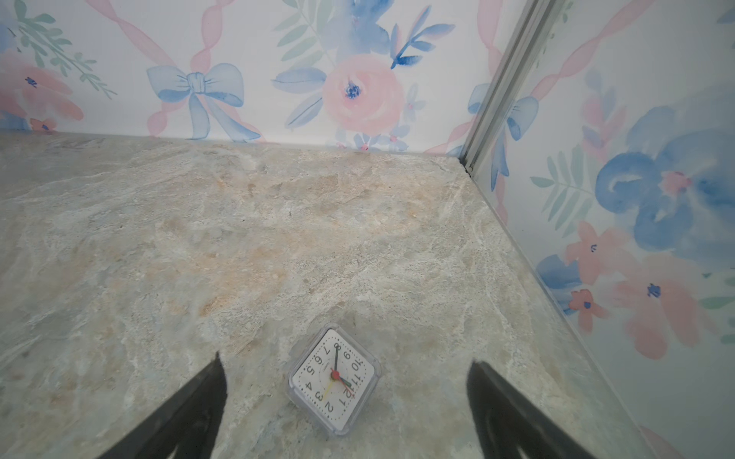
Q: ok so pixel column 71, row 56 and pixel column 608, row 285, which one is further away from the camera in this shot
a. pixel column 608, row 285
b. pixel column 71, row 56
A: b
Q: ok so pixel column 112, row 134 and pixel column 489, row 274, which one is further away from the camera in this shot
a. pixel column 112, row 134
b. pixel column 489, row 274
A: a
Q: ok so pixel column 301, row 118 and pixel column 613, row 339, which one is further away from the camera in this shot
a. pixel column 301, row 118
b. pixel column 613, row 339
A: a
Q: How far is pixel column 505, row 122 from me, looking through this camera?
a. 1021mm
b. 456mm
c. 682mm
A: b
